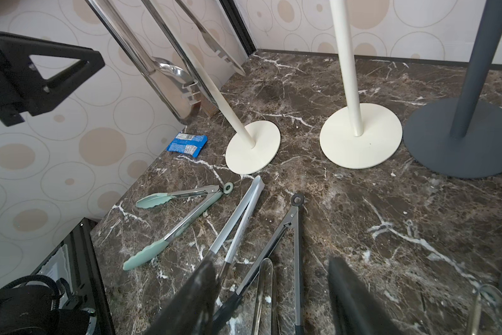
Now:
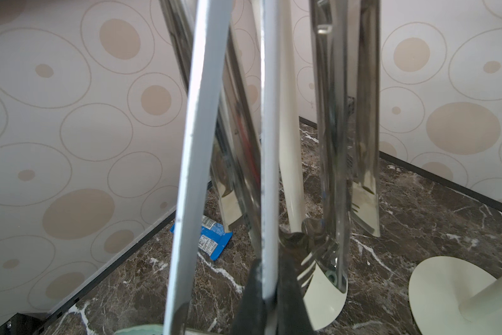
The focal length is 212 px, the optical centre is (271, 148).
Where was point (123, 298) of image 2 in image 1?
[141, 193]
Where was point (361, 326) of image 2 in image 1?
[286, 162]
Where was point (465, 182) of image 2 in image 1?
[386, 52]
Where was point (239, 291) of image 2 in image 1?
[211, 168]
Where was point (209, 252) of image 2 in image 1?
[191, 153]
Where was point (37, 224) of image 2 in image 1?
[76, 153]
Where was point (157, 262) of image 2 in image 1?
[160, 169]
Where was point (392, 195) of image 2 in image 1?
[322, 79]
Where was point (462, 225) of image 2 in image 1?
[371, 82]
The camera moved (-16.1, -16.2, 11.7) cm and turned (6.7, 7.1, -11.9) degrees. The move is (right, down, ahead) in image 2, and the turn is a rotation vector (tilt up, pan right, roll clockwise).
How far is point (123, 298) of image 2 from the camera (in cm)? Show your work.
Match in image 1: (141, 193)
Lens distortion: small, but non-square pixels can throw off triangulation
Depth by eye: about 38.2 cm
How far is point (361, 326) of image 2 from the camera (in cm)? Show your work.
Match in image 1: (286, 162)
Lens distortion: small, but non-square pixels can throw off triangulation
Depth by eye: about 30.2 cm
